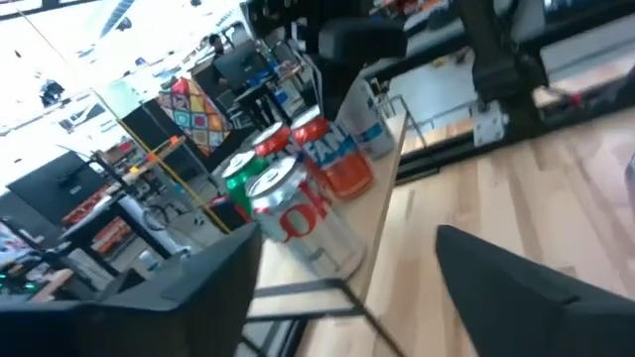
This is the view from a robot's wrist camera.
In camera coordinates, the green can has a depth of forty centimetres.
